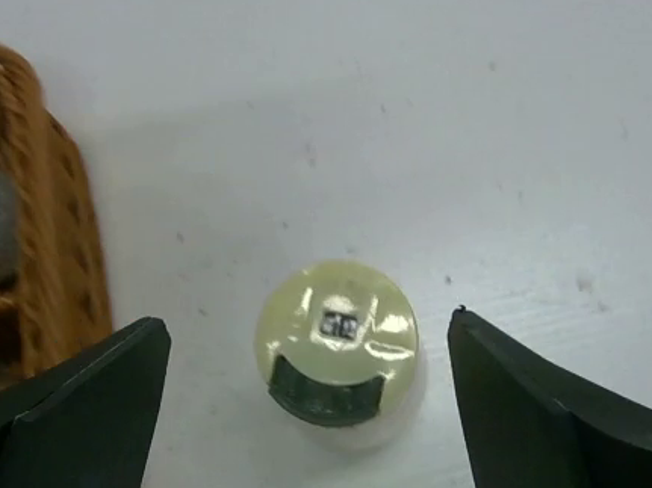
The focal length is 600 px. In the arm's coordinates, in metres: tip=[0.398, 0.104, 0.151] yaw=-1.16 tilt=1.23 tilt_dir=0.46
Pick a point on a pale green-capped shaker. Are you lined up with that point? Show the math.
Pale green-capped shaker: at (338, 345)
Spot straight below the gripper: (318, 345)
Error right in the image ~ 0.005 m
Error up in the image ~ 0.000 m
Image right, in the arm's axes = (cos(yaw), sin(yaw)) = (cos(-1.16), sin(-1.16)) = (0.399, -0.917)
Image up, in the arm's axes = (-sin(yaw), cos(yaw)) = (0.917, 0.399)
Move = error right * image right + error up * image up = 0.005 * (0.399, -0.917) + 0.000 * (0.917, 0.399) = (0.002, -0.005) m
Target = tip + move = (0.398, 0.104) + (0.002, -0.005) = (0.400, 0.099) m
Distance to move = sqrt(0.002**2 + (-0.005)**2) = 0.005 m
Lined up (within 0.02 m)? 0.005 < 0.02, so yes
